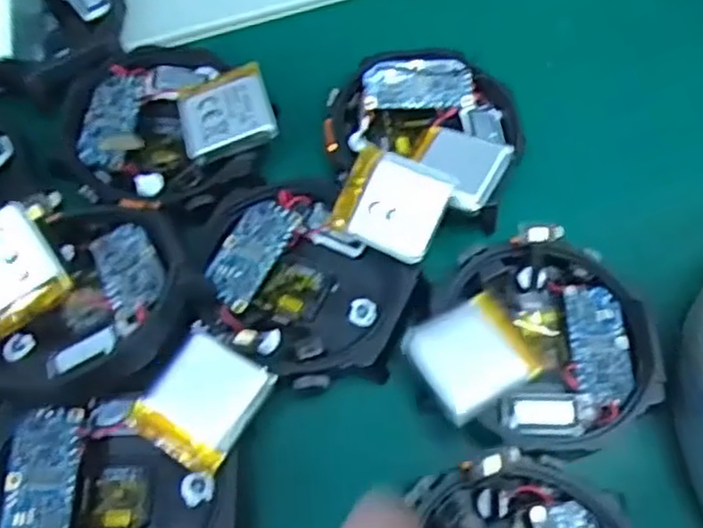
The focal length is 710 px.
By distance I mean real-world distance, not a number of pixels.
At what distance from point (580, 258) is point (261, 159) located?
0.266 feet

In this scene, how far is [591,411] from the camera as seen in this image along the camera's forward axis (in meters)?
0.152

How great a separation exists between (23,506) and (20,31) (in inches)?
4.43

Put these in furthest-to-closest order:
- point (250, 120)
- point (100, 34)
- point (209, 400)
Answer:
1. point (100, 34)
2. point (250, 120)
3. point (209, 400)

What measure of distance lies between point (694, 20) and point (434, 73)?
0.093 metres

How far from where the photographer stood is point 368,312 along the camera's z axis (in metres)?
0.165

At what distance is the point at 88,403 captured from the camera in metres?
0.148

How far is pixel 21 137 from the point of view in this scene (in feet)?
0.584

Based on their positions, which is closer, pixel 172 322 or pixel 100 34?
pixel 172 322

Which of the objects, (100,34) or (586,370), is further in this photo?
(100,34)

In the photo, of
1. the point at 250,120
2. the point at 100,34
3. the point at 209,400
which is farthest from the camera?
the point at 100,34

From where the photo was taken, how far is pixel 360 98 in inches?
7.22

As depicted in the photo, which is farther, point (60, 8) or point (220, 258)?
point (60, 8)

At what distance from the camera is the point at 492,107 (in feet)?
0.612

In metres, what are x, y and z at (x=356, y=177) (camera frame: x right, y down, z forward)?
(0.001, -0.020, 0.163)

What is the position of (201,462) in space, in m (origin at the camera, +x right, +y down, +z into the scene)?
(-0.029, 0.039, 0.138)

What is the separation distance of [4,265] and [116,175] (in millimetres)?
36

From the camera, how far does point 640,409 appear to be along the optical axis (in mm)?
150

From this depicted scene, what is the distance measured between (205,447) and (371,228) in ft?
0.194

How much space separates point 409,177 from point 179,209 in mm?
55

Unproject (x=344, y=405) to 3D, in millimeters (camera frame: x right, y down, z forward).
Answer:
(-1, 32, 158)

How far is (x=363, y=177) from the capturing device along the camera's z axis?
0.163 metres

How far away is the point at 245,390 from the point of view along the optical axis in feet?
0.468
